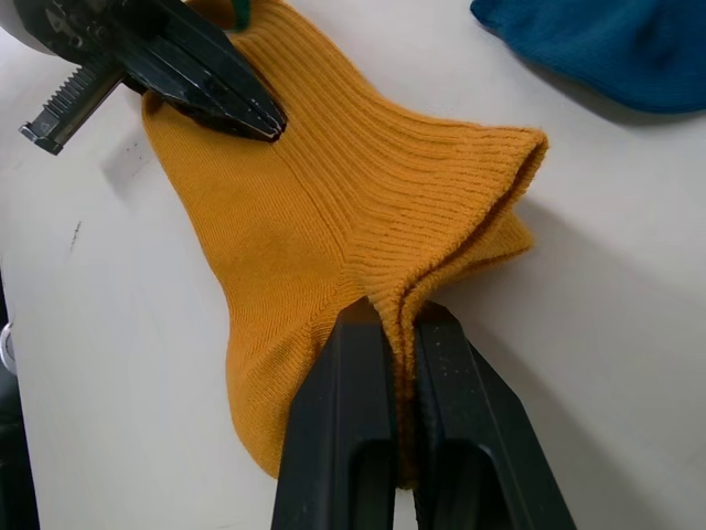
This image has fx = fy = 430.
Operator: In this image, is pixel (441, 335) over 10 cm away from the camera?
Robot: No
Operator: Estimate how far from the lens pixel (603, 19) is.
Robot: 11.6 cm
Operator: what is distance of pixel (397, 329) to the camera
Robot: 7.4 cm
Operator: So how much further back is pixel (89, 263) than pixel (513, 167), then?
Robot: 9.9 cm
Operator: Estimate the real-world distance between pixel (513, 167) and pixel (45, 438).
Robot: 17.2 cm
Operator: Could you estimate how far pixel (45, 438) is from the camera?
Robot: 15.0 cm
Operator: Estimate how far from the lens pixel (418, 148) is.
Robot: 11.0 cm
